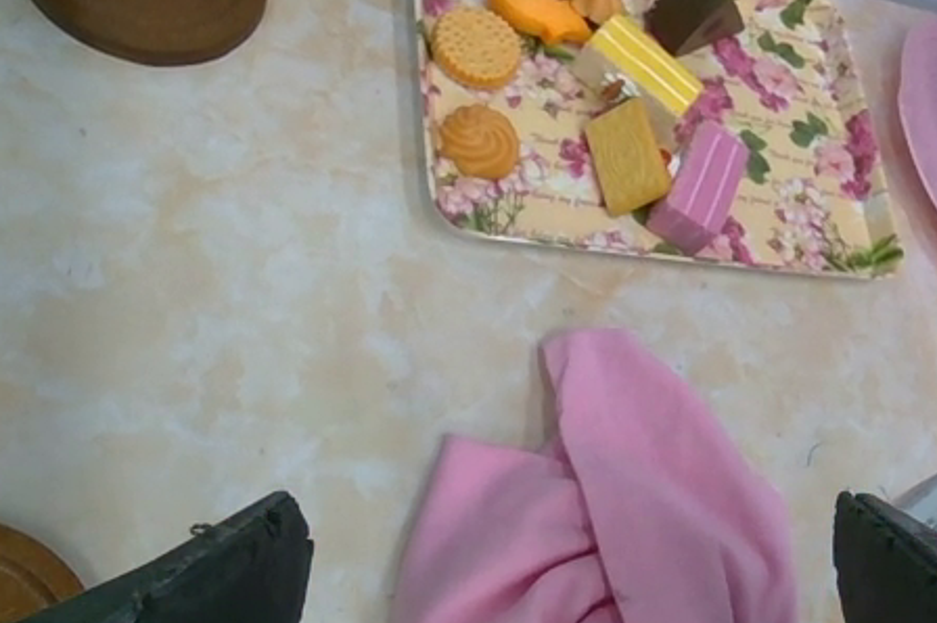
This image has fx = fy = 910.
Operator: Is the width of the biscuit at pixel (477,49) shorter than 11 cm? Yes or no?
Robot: yes
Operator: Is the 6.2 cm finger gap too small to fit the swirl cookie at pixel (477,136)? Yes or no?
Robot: no
